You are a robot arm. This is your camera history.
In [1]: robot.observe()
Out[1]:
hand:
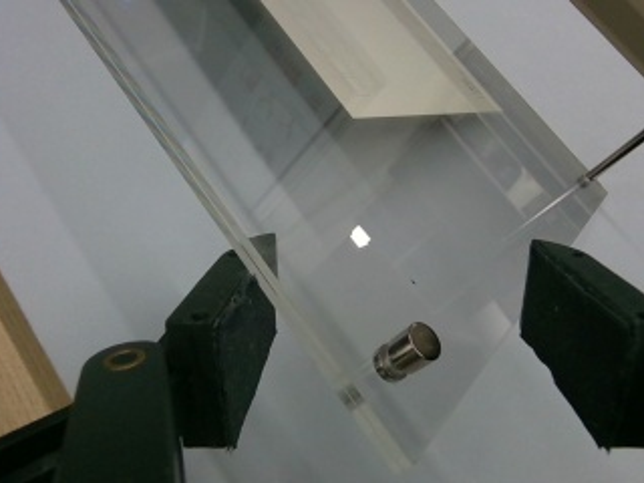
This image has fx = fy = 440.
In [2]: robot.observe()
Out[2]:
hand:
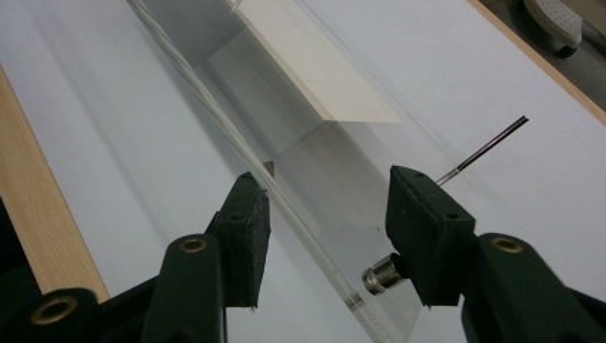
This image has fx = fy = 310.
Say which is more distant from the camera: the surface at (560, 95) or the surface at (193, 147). The surface at (560, 95).
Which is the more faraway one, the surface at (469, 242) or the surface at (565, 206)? The surface at (565, 206).
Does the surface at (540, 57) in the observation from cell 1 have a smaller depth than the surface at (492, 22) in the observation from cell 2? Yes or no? Yes.
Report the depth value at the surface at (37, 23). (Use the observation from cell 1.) ~0.165 m.
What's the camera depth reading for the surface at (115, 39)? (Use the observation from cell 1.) ~0.175 m.
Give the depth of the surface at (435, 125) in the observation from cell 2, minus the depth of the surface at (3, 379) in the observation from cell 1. 0.177 m.
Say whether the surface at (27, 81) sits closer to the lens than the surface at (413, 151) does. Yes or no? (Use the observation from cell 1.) Yes.
